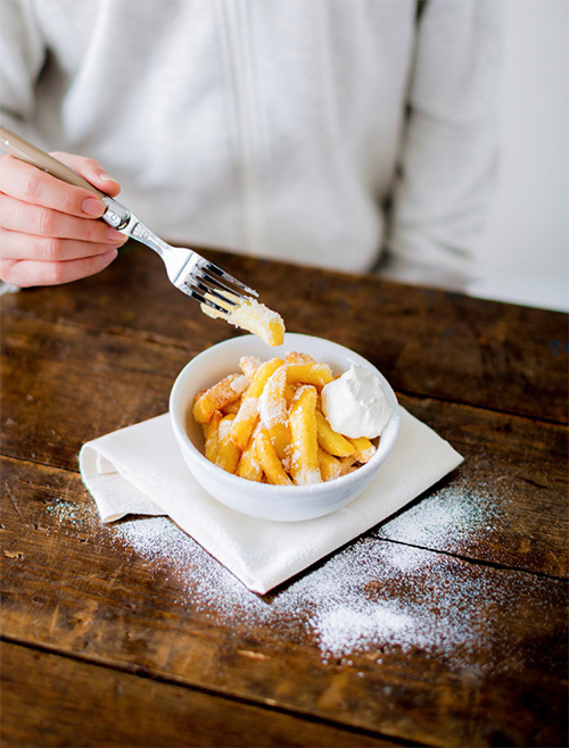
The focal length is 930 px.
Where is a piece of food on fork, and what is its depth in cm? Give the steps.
Pixel: (246, 315)
Edges: (205, 296), (283, 333)
Apparent size = sqrt((283 - 205)**2 + (333 - 296)**2) = 86 px
Physical size ~ 5.2 cm
Distance = focal length * physical size / apparent size = 930 * 5.2 / 86 = 56.2 cm
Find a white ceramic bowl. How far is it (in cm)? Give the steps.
Pixel: (265, 492)
Edges: (179, 376), (361, 490)
Apparent size = sqrt((361 - 179)**2 + (490 - 376)**2) = 215 px
Physical size ~ 12.0 cm
Distance = focal length * physical size / apparent size = 930 * 12.0 / 215 = 51.9 cm
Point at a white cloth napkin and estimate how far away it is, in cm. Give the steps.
Pixel: (233, 534)
Edges: (87, 487), (455, 466)
Apparent size = sqrt((455 - 87)**2 + (487 - 466)**2) = 369 px
Physical size ~ 21.8 cm
Distance = focal length * physical size / apparent size = 930 * 21.8 / 369 = 54.9 cm
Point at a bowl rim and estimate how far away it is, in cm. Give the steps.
Pixel: (271, 487)
Edges: (168, 405), (396, 439)
Apparent size = sqrt((396 - 168)**2 + (439 - 405)**2) = 231 px
Physical size ~ 12.6 cm
Distance = focal length * physical size / apparent size = 930 * 12.6 / 231 = 50.7 cm
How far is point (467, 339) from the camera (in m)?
0.70
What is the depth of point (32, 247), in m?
0.60
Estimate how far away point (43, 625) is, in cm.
49.0
